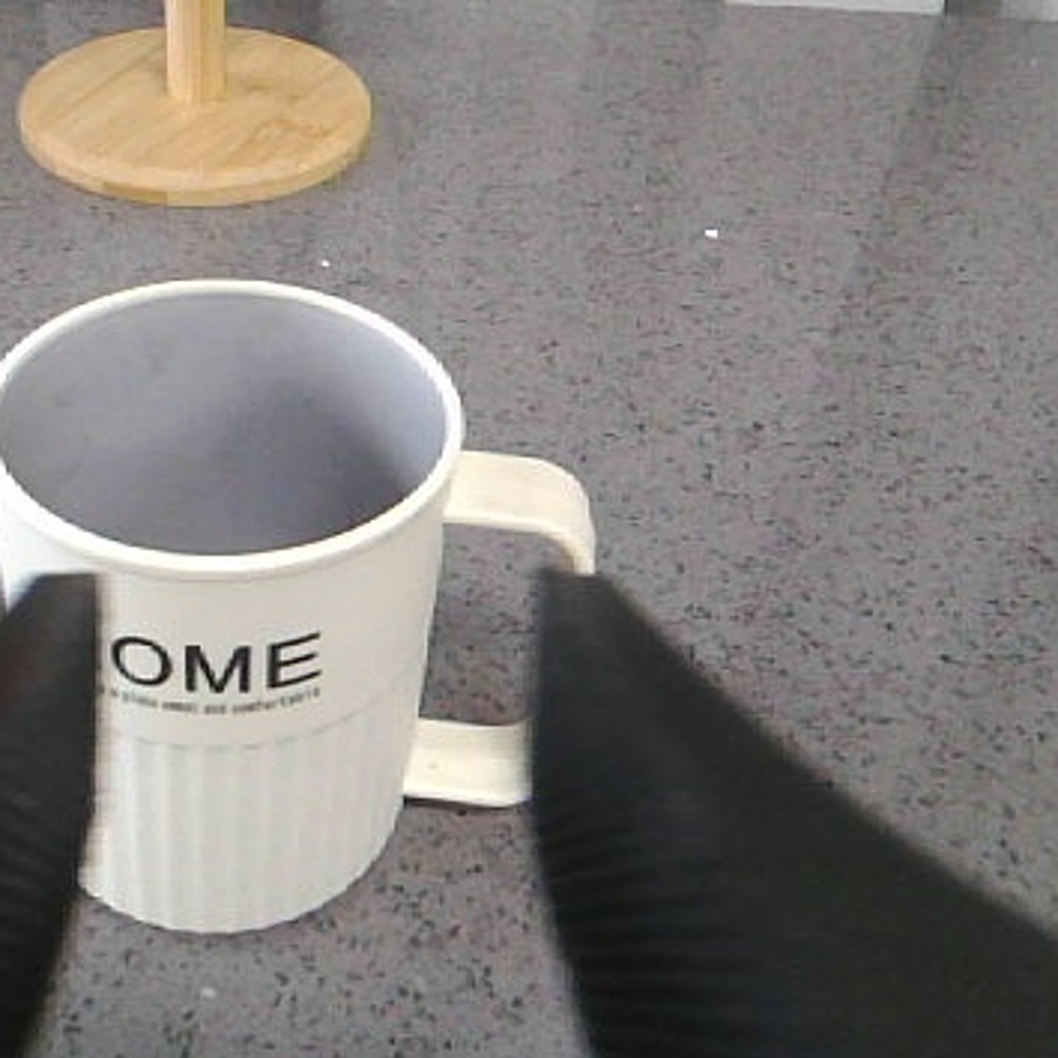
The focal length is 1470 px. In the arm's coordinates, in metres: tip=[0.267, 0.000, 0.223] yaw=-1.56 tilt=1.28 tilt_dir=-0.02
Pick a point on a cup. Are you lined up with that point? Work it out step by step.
Cup: at (240, 449)
Going straight down, the gripper lands: below the image
Error right in the image ~ -0.012 m
Error up in the image ~ 0.153 m
Image right, in the arm's axes = (cos(yaw), sin(yaw)) = (cos(-1.56), sin(-1.56)) = (0.011, -1.000)
Image up, in the arm's axes = (-sin(yaw), cos(yaw)) = (1.000, 0.011)
Move = error right * image right + error up * image up = -0.012 * (0.011, -1.000) + 0.153 * (1.000, 0.011) = (0.153, 0.014) m
Target = tip + move = (0.267, 0.000) + (0.153, 0.014) = (0.420, 0.014) m
Length of the move = sqrt(0.153**2 + 0.014**2) = 0.154 m
Lined up (within 0.02 m)? 0.154 >= 0.02, so no
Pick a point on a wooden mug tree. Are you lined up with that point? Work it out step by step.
Wooden mug tree: at (192, 112)
Going straight down, the gripper lands: below the image
Error right in the image ~ -0.037 m
Error up in the image ~ 0.401 m
Image right, in the arm's axes = (cos(yaw), sin(yaw)) = (cos(-1.56), sin(-1.56)) = (0.011, -1.000)
Image up, in the arm's axes = (-sin(yaw), cos(yaw)) = (1.000, 0.011)
Move = error right * image right + error up * image up = -0.037 * (0.011, -1.000) + 0.401 * (1.000, 0.011) = (0.401, 0.041) m
Target = tip + move = (0.267, 0.000) + (0.401, 0.041) = (0.668, 0.041) m
Length of the move = sqrt(0.401**2 + 0.041**2) = 0.403 m
Lined up (within 0.02 m)? 0.403 >= 0.02, so no
